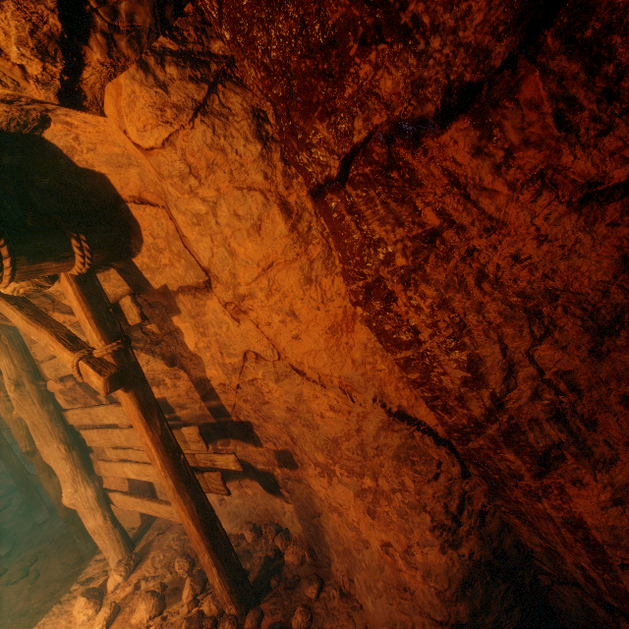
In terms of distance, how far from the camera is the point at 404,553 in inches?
86.2

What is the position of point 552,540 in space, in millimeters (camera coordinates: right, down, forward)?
(1334, 1262, 1760)

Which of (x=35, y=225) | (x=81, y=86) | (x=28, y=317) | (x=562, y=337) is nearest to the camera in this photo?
(x=562, y=337)

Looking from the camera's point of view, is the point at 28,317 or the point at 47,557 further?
the point at 47,557

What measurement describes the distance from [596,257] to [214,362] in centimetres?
284

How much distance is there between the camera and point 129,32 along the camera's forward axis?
1455 millimetres

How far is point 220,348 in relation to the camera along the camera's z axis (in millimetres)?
2840

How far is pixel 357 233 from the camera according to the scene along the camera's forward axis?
171cm

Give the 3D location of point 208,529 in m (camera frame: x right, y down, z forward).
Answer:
(-1.00, 2.02, 2.96)

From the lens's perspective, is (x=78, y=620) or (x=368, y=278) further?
(x=78, y=620)

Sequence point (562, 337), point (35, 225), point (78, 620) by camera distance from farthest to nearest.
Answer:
point (78, 620) > point (35, 225) > point (562, 337)

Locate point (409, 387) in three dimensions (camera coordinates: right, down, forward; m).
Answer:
(0.57, 0.44, 1.89)

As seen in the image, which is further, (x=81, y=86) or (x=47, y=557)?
(x=47, y=557)

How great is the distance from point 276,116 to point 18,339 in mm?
4591

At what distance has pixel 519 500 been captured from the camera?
1783mm

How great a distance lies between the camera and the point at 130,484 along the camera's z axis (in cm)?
526

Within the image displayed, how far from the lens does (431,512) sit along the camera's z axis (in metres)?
2.02

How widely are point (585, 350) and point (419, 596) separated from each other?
1.94 m

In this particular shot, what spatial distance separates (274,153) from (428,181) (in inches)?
36.3

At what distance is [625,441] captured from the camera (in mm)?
1397

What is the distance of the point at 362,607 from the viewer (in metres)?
2.72

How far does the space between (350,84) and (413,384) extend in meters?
1.58

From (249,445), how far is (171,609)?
2.05 meters
